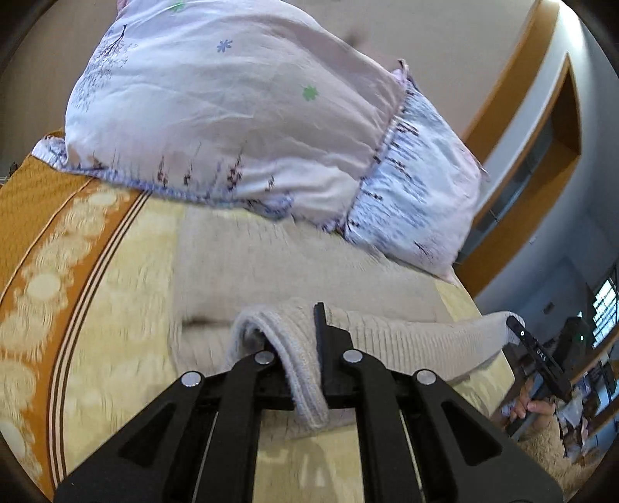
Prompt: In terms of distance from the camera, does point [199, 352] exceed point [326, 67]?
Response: No.

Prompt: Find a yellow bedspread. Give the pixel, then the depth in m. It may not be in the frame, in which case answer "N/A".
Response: [128, 294], 0.168 m

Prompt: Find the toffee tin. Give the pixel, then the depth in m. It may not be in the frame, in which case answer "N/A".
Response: N/A

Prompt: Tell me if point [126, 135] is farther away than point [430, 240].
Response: No.

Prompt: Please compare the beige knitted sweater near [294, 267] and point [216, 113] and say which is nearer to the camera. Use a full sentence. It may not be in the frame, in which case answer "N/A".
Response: Comparing the beige knitted sweater near [294, 267] with point [216, 113], the nearer to the camera is point [216, 113].

